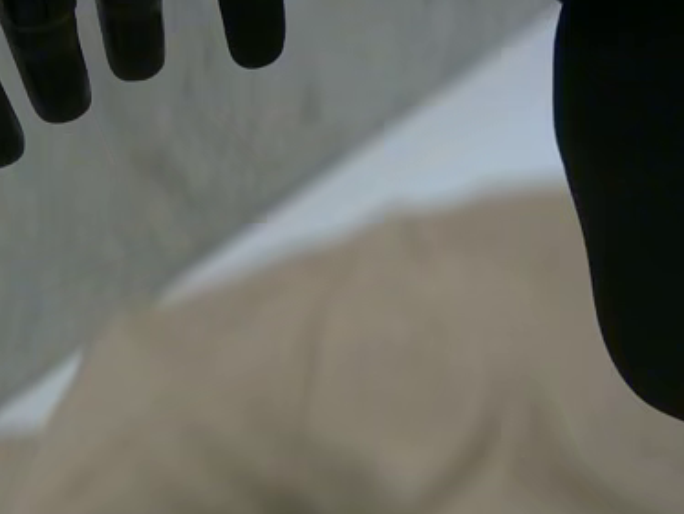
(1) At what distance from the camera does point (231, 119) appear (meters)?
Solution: The depth is 0.715 meters.
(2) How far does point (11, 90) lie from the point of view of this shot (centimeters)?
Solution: 59.5 centimeters or so.
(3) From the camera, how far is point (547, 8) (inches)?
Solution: It's 37.3 inches away.
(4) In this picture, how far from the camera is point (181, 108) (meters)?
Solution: Its depth is about 0.685 meters.
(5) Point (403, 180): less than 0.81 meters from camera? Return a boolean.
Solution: True
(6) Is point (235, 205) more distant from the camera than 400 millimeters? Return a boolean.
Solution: True
